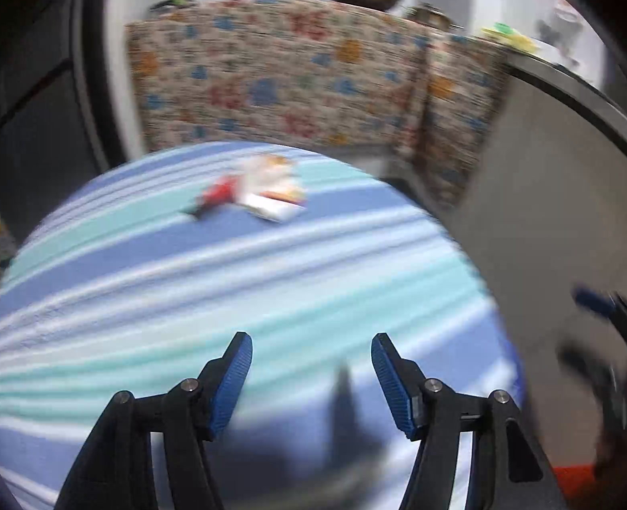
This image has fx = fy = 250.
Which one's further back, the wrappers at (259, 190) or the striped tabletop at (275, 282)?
The wrappers
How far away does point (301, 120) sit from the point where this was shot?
About 0.736 metres
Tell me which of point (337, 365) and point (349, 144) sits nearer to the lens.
Point (337, 365)
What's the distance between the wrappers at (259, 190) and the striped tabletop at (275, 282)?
About 0.116 metres
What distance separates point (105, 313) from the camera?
About 0.149 metres
